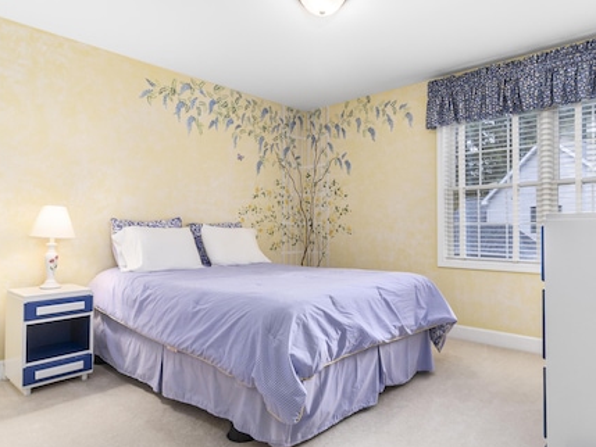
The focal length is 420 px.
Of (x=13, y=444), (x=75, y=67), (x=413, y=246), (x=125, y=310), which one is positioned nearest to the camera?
(x=13, y=444)

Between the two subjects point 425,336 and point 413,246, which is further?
point 413,246

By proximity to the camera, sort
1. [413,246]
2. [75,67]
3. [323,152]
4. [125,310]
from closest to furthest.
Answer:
[125,310]
[75,67]
[413,246]
[323,152]

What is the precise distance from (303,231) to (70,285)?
2792mm

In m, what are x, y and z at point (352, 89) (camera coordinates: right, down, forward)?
(0.58, -1.43, 4.48)

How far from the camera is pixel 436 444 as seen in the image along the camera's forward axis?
2.01m

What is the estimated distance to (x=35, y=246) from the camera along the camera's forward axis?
3139mm

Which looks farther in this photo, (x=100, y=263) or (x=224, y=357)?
(x=100, y=263)

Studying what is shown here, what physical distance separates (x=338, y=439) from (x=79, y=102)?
3.11 metres

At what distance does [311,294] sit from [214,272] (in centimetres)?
124

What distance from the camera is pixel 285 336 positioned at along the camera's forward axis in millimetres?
1903

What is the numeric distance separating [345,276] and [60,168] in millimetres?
2340

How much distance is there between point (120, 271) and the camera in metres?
3.26

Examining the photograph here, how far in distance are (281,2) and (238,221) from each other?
2.39 m

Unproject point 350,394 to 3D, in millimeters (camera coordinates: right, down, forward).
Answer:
(298, 967, 2327)

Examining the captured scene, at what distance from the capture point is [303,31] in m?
3.13

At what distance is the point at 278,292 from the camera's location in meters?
2.32

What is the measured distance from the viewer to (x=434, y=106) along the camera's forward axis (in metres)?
4.01

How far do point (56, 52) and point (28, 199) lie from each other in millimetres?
1155

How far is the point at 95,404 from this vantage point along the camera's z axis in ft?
8.24

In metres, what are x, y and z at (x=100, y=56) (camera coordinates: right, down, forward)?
(-1.62, -1.38, 3.50)

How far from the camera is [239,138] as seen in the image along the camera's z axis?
457cm

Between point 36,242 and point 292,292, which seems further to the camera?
point 36,242
